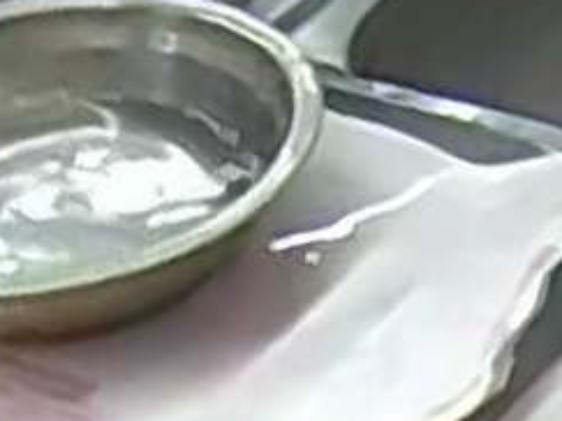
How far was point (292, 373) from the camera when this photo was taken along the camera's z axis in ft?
1.743

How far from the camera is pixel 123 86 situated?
2.139ft

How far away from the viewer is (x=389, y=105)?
654 millimetres

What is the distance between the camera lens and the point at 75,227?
58.8cm

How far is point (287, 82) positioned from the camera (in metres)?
0.604

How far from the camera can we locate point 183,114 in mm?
639

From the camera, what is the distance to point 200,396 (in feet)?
1.749

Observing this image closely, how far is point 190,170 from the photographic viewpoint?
2.074ft

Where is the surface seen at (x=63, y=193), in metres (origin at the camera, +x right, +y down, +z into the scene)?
(-0.071, -0.006, 0.609)

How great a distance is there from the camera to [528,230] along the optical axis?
55.7 cm

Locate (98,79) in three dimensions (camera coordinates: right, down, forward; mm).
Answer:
(-64, -46, 654)

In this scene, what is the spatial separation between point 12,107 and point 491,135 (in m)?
0.170

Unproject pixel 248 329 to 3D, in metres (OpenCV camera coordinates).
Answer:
(-0.010, 0.037, 0.571)
